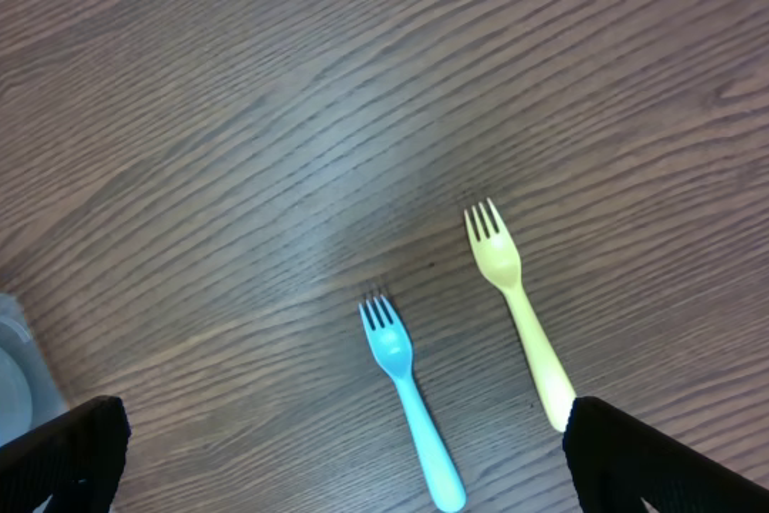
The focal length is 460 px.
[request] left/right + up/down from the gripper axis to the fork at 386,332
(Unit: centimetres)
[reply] right by 2.9, down by 9.6
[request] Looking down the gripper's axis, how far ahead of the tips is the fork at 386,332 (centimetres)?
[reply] 17.6
